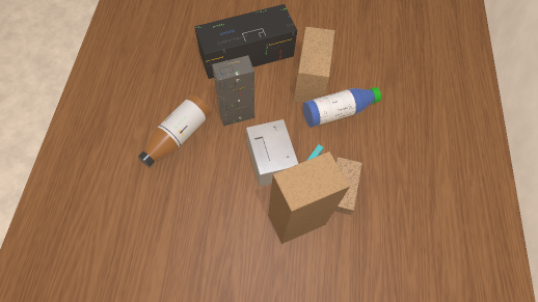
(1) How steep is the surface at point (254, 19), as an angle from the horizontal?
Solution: 0 deg
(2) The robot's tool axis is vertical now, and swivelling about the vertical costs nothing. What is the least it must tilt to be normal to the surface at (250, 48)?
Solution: 89 deg
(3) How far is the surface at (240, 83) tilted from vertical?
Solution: 0 deg
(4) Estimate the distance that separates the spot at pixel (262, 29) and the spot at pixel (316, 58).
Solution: 0.13 meters
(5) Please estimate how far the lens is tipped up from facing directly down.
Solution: 27 deg
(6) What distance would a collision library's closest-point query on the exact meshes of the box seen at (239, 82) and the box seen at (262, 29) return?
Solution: 0.09 meters
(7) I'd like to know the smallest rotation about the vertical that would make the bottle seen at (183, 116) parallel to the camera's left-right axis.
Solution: 53 deg
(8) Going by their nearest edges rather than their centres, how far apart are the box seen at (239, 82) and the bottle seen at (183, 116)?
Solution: 0.02 meters
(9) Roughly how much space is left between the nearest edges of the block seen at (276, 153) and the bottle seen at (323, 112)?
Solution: 0.06 meters
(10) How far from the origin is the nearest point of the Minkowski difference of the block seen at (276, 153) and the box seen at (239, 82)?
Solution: 0.05 meters
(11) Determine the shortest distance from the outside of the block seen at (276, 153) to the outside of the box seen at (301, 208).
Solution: 0.05 meters
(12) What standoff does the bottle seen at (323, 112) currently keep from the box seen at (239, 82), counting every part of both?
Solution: 0.10 meters
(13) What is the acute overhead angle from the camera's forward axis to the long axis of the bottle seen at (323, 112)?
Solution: 66 deg
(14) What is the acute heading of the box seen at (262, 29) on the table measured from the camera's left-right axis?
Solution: 19 deg
